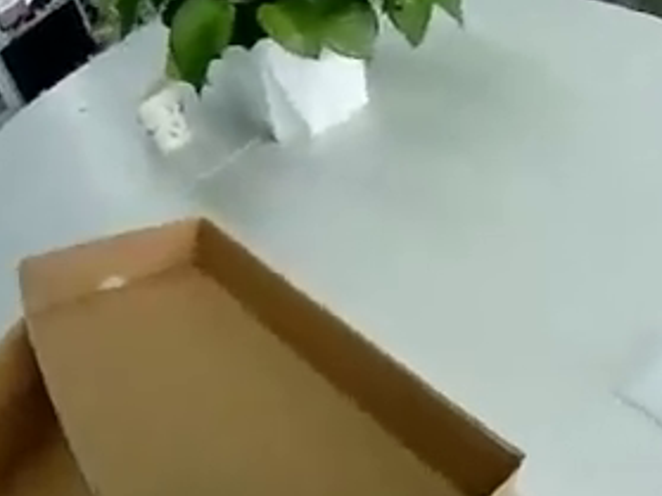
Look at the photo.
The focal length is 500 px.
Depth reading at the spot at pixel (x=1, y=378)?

30.3 cm

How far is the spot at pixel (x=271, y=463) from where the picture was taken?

23.1 cm

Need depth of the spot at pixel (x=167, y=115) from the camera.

58.2 cm

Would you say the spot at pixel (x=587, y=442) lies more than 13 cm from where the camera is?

yep

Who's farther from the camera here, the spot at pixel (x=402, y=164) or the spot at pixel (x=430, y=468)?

the spot at pixel (x=402, y=164)

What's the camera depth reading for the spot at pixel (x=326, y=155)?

49.5 cm

